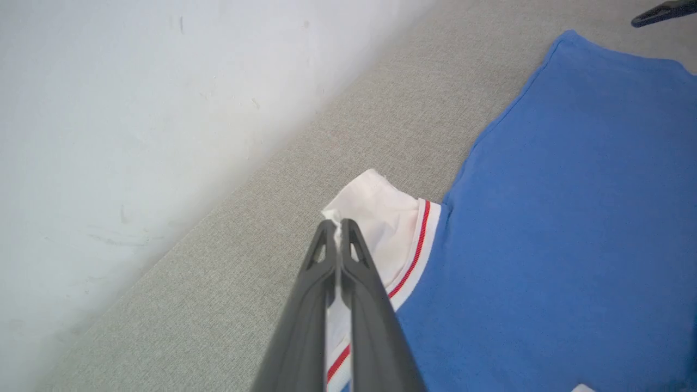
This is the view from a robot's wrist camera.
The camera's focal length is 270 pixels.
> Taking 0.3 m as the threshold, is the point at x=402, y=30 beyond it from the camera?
yes
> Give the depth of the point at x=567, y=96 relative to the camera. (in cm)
26.7 cm
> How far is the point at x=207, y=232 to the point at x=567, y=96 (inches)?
15.9 in
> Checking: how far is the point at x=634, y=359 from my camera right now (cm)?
15.8 cm
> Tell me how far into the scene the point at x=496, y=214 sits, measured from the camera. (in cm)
22.1 cm
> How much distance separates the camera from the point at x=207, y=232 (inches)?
11.3 in
